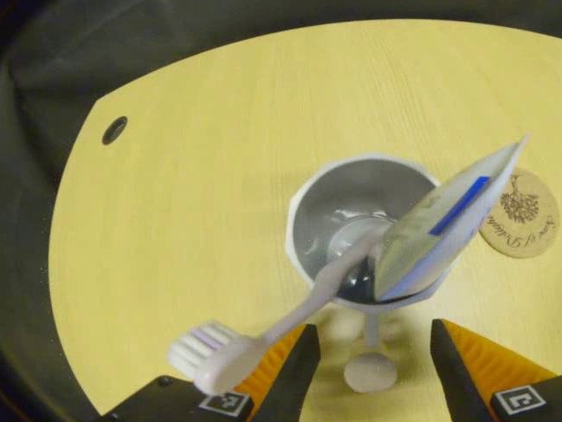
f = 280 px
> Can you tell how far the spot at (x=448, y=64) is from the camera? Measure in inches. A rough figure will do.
Approximately 11 inches
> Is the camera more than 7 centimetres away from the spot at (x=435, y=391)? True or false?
True
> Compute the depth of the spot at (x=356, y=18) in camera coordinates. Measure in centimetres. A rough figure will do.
Approximately 40 centimetres
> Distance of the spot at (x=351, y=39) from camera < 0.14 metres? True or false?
False
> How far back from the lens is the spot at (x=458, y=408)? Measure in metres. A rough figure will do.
Approximately 0.06 metres
